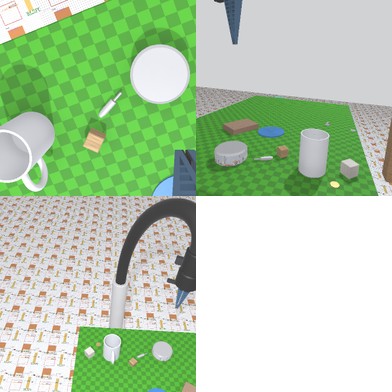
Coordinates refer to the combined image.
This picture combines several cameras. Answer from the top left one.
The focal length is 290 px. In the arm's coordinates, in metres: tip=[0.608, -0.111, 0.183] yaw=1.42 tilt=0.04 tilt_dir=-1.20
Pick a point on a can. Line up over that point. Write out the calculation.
Can: pixel (159, 74)
Spot straight below the gripper: (158, 83)
Error right in the picture ~ 0.002 m
Error up in the picture ~ 0.013 m
Picture right, in the arm's axes = (cos(yaw), sin(yaw)) = (cos(1.42), sin(1.42)) = (0.150, 0.989)
Picture up, in the arm's axes = (-sin(yaw), cos(yaw)) = (-0.989, 0.150)
Move = error right * picture right + error up * picture up = 0.002 * (0.150, 0.989) + 0.013 * (-0.989, 0.150) = (-0.013, 0.004) m
New position = tip + move = (0.608, -0.111) + (-0.013, 0.004) = (0.595, -0.107) m
Distance to move = sqrt((-0.013)**2 + 0.004**2) = 0.014 m
Already lined up (within 0.02 m)? 0.014 < 0.02, so yes
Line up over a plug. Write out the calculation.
Plug: pixel (109, 106)
Spot straight below the gripper: (158, 83)
Error right in the picture ~ -0.074 m
Error up in the picture ~ -0.037 m
Picture right, in the arm's axes = (cos(yaw), sin(yaw)) = (cos(1.42), sin(1.42)) = (0.150, 0.989)
Picture up, in the arm's axes = (-sin(yaw), cos(yaw)) = (-0.989, 0.150)
Move = error right * picture right + error up * picture up = -0.074 * (0.150, 0.989) + (-0.037) * (-0.989, 0.150) = (0.025, -0.079) m
New position = tip + move = (0.608, -0.111) + (0.025, -0.079) = (0.633, -0.190) m
Distance to move = sqrt(0.025**2 + (-0.079)**2) = 0.083 m
Already lined up (within 0.02 m)? 0.083 >= 0.02, so no
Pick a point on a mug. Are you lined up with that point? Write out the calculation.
Mug: pixel (13, 154)
Spot straight below the gripper: (158, 83)
Error right in the picture ~ -0.223 m
Error up in the picture ~ -0.106 m
Picture right, in the arm's axes = (cos(yaw), sin(yaw)) = (cos(1.42), sin(1.42)) = (0.150, 0.989)
Picture up, in the arm's axes = (-sin(yaw), cos(yaw)) = (-0.989, 0.150)
Move = error right * picture right + error up * picture up = -0.223 * (0.150, 0.989) + (-0.106) * (-0.989, 0.150) = (0.071, -0.236) m
New position = tip + move = (0.608, -0.111) + (0.071, -0.236) = (0.679, -0.347) m
Distance to move = sqrt(0.071**2 + (-0.236)**2) = 0.246 m
Lined up (within 0.02 m)? 0.246 >= 0.02, so no
